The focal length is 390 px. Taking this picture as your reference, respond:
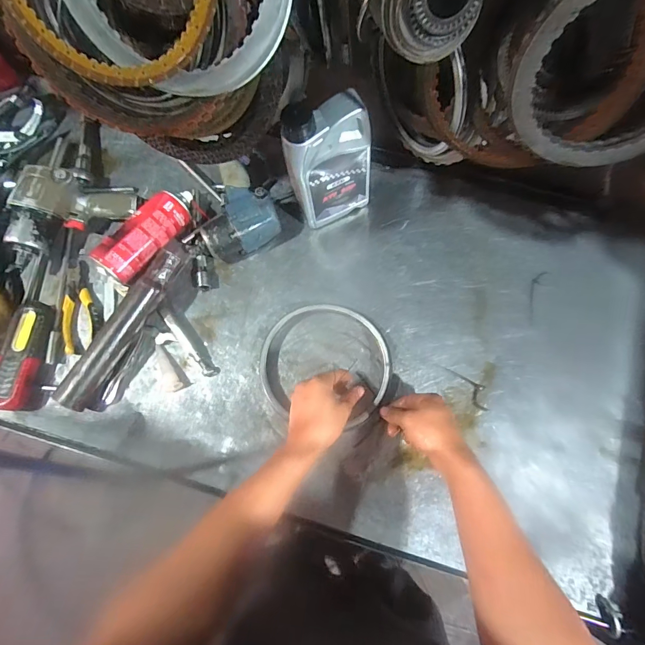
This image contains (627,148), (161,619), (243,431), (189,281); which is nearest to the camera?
(161,619)

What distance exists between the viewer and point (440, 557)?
0.517 m

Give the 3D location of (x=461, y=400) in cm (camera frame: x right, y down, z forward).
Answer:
(21.3, 11.9, 59.5)

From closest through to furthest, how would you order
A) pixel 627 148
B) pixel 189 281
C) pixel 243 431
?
pixel 627 148 → pixel 243 431 → pixel 189 281

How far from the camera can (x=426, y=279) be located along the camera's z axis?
64.1 cm

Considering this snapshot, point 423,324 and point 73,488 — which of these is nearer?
point 423,324

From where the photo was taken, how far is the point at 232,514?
403 millimetres

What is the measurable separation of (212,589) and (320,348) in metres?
0.345

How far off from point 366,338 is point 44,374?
0.504m

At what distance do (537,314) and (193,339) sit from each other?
557 mm

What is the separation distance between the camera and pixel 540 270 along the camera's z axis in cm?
64.3

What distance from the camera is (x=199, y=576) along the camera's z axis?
36.7 cm

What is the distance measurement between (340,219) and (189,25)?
401mm

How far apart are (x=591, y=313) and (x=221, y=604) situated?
25.53 inches

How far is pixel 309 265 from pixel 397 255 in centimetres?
15.0

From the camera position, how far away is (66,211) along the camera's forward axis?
630mm

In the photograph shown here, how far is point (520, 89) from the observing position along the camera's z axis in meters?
0.343

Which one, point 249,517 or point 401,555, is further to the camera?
point 401,555

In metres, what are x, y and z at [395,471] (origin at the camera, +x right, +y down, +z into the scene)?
(0.106, 0.216, 0.563)

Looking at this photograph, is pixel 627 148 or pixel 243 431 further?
pixel 243 431

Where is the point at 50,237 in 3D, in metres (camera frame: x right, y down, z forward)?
(-0.440, -0.138, 0.629)

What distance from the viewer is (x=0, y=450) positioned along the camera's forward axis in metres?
1.423

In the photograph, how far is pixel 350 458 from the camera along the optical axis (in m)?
0.562
